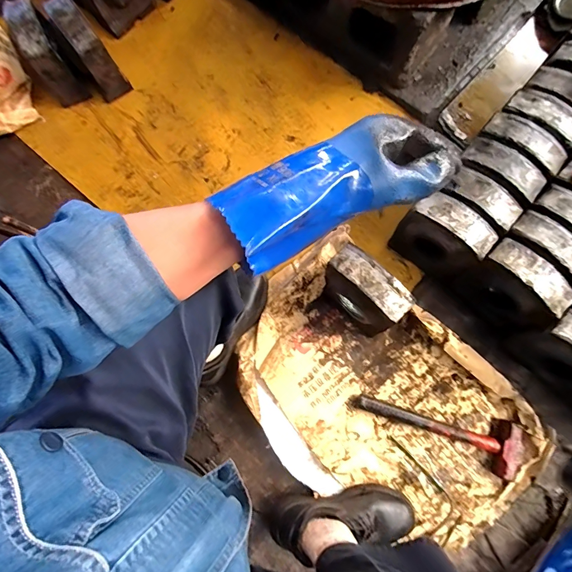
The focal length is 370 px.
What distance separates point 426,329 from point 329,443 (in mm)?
293

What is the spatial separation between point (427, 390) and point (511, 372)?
0.176 m

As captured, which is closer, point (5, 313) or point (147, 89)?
point (5, 313)

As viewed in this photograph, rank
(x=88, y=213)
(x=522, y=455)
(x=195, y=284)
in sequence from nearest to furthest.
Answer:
1. (x=88, y=213)
2. (x=195, y=284)
3. (x=522, y=455)

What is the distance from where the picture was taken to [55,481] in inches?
8.94

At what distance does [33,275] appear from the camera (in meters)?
0.253

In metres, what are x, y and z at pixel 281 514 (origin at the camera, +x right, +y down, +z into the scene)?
(-0.007, 0.406, 0.654)

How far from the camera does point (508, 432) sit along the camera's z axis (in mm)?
698

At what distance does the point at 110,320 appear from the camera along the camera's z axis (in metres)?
0.280

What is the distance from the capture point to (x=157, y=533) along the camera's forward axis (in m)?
0.243

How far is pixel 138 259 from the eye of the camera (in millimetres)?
273

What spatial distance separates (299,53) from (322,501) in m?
0.977

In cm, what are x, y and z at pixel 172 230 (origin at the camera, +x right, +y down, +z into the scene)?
(-8.9, -4.4, 29.0)

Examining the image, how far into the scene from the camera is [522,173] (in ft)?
2.145

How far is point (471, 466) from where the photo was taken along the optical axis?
704 mm

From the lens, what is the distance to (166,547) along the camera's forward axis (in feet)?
0.789

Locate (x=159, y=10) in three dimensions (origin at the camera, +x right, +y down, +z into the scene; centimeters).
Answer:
(-32.2, -70.1, 93.6)

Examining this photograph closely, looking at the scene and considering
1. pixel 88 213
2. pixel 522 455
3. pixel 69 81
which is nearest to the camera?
pixel 88 213

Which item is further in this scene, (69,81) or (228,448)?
(69,81)

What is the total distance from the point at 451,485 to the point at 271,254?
2.129ft

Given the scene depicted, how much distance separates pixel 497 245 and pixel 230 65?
0.734 meters

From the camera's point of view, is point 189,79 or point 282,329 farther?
point 189,79

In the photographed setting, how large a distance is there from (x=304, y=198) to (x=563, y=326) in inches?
22.72
